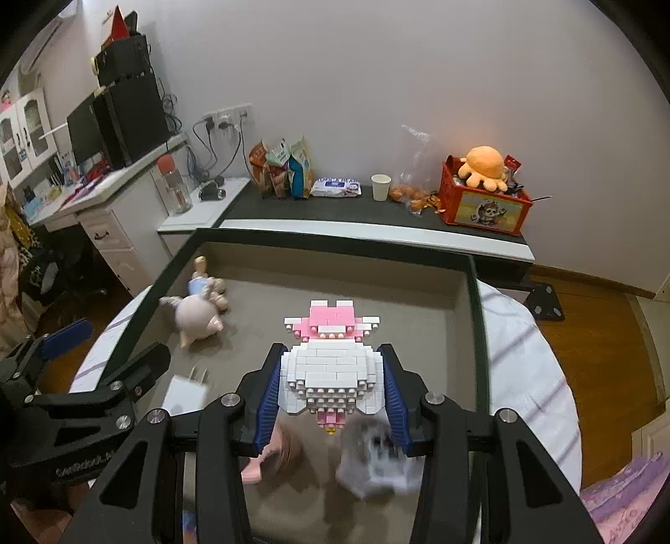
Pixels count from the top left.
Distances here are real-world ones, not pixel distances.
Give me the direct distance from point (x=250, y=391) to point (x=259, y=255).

19.7cm.

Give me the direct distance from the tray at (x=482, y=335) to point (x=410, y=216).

79.0cm.

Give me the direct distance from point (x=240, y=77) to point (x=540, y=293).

178.6cm.

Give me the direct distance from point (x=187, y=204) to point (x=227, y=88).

52.9cm.

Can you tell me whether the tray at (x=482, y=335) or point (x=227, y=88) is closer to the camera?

The tray at (x=482, y=335).

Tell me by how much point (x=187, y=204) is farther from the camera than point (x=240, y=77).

20.7cm.

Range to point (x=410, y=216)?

87.5cm.

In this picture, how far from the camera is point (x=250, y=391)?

8.3cm.

